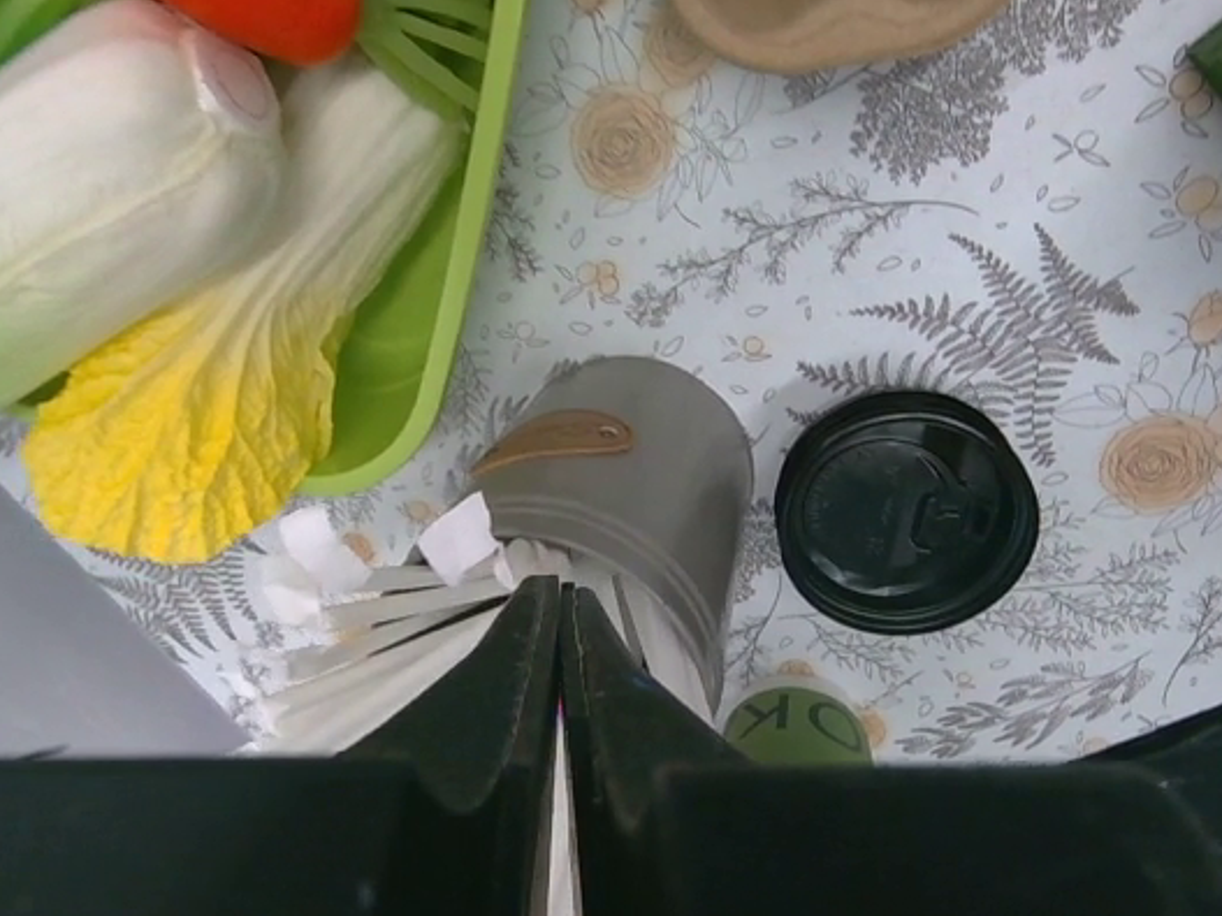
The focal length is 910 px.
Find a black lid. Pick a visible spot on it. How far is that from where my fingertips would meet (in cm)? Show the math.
Where the fingertips would meet: pixel (560, 601), depth ≈ 14.9 cm
Black lid: pixel (907, 506), depth ≈ 34.2 cm
Forward = object depth - fingertip depth = 34.2 - 14.9 = 19.3 cm
Right of the fingertips ≈ 12.9 cm
Down from the fingertips ≈ -1.2 cm
Straight-line distance = √(forward² + right² + down²) = √(19.3² + 12.9² + (-1.2)²) = 23.2 cm
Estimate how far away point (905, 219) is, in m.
0.33
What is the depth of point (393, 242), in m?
0.33
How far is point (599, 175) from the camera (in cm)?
34.8
